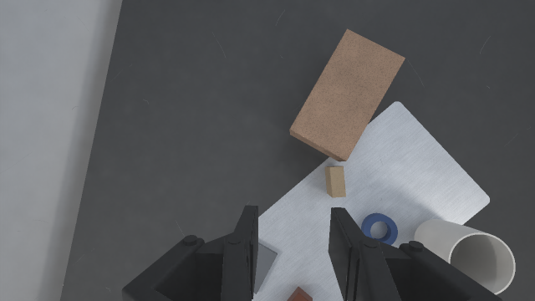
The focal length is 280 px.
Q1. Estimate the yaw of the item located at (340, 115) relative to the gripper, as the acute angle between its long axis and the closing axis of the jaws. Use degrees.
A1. Approximately 61°

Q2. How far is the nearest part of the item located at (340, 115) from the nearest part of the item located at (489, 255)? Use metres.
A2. Approximately 0.161 metres

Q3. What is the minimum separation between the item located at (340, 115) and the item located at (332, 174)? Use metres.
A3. Approximately 0.008 metres

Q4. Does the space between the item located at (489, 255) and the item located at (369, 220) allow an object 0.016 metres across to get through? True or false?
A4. True

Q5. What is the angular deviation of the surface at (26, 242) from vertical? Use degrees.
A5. Approximately 0°

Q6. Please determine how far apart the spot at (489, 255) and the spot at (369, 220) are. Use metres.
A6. Approximately 0.158 metres

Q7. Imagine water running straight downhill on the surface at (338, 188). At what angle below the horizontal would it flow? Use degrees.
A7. Approximately 0°

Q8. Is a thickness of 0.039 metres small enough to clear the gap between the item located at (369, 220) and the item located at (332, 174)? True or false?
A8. True

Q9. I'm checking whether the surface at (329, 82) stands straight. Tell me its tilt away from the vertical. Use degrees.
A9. Approximately 90°

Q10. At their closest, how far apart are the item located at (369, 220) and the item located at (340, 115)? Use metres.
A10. Approximately 0.101 metres

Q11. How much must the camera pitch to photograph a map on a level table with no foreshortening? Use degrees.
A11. Approximately 6°

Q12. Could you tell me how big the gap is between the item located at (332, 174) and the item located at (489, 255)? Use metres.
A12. Approximately 0.133 metres

